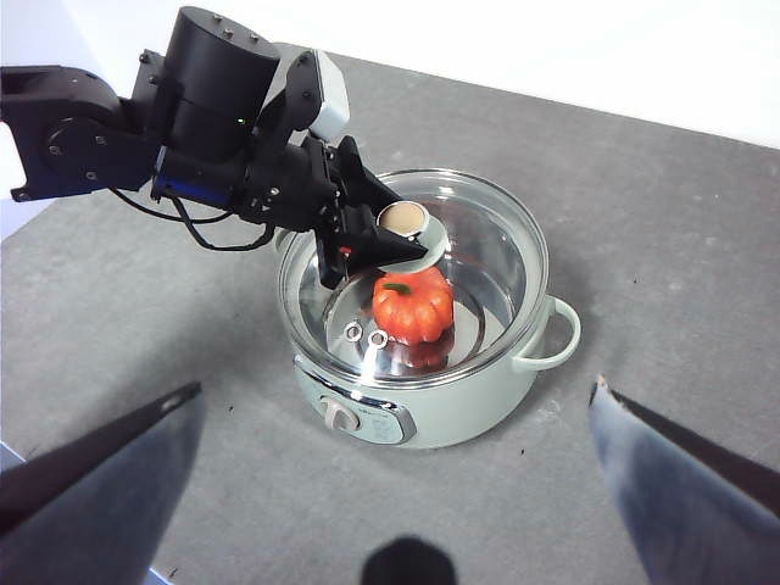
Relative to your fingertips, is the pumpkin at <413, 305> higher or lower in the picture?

The pumpkin at <413, 305> is higher in the picture.

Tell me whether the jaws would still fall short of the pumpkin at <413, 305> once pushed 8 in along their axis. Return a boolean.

True

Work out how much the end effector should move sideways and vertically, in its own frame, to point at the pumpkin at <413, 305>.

Aligning the claw with the pumpkin at <413, 305> in the tool frame takes 0.5 in to the right and 4.8 in down.

